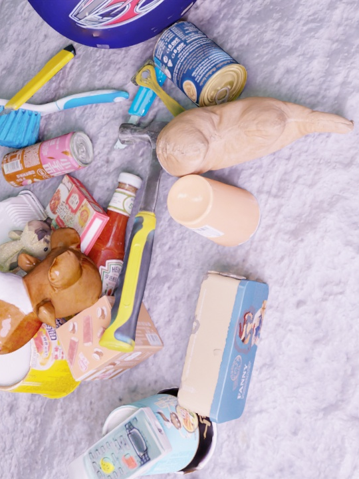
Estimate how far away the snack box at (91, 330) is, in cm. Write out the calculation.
Edges: (67, 361), (149, 315)
Real size ≈ 12.7 cm
Size in the image = √((149 - 67)² + (361 - 315)²) = 94 px
Focal length ≈ 610 px
Depth = focal length × real size / size in the image = 610 × 12.7 / 94 = 82.4 cm
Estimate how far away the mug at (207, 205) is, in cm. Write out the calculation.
Edges: (170, 188), (256, 230)
Real size ≈ 11.6 cm
Size in the image = √((256 - 170)² + (230 - 188)²) = 96 px
Depth = focal length × real size / size in the image = 610 × 11.6 / 96 = 73.7 cm
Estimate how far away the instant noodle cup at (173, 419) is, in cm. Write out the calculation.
Edges: (131, 403), (202, 469)
Real size ≈ 11.8 cm
Size in the image = √((202 - 131)² + (469 - 403)²) = 97 px
Depth = focal length × real size / size in the image = 610 × 11.8 / 97 = 74.2 cm
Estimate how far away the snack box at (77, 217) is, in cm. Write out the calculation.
Edges: (54, 193), (100, 234)
Real size ≈ 9.0 cm
Size in the image = √((100 - 54)² + (234 - 193)²) = 62 px
Depth = focal length × real size / size in the image = 610 × 9.0 / 62 = 88.5 cm
